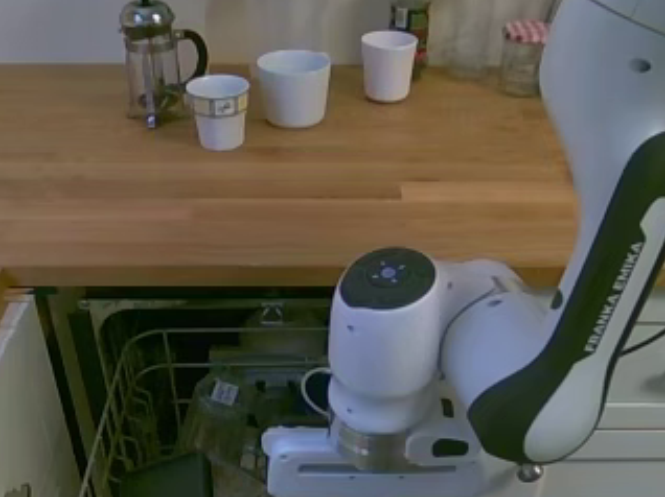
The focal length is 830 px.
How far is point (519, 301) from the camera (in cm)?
63.4
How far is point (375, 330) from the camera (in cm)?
60.0
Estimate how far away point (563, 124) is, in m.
0.51
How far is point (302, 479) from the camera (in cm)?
74.5
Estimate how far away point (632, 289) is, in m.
0.52
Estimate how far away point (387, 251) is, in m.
0.63
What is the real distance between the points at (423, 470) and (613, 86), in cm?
37.3
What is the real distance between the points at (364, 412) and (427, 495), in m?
0.15
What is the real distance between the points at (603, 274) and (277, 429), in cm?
31.9
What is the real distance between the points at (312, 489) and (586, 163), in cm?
38.6
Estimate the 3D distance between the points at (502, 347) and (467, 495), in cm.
20.8
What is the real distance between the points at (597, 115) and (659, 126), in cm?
3.6
